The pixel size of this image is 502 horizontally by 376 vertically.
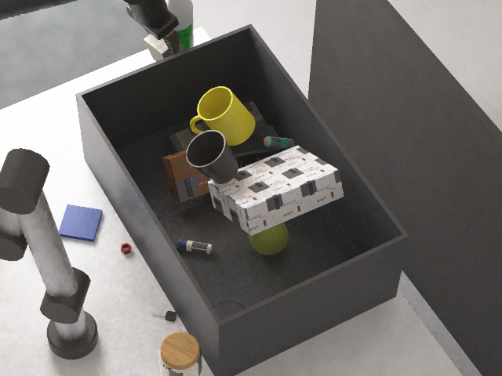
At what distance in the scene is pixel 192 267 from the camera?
2663mm

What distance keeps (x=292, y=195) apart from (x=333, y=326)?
0.281 metres

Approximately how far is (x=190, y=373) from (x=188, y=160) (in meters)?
0.416

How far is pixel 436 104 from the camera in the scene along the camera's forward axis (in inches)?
113.72

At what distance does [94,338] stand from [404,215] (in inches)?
40.73

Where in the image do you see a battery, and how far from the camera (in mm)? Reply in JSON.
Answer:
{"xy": [194, 247], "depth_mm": 2669}

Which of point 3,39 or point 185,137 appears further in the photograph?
point 3,39

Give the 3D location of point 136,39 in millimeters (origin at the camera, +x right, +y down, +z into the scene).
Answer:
(-280, -364, 3256)

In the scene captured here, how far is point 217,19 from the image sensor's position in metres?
3.930

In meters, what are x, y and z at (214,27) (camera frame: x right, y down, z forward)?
(-0.107, -0.475, 3.913)

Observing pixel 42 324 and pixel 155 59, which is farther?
pixel 155 59

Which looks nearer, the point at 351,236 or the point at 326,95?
the point at 351,236

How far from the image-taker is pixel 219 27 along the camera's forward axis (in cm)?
391.2

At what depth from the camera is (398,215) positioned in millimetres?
3314

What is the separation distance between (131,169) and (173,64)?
24.9cm

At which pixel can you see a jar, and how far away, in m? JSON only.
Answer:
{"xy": [180, 356], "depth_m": 2.383}

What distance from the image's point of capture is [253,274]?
2.657 meters

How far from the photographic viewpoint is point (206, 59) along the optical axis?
2756 millimetres

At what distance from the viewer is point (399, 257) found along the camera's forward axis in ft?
8.225
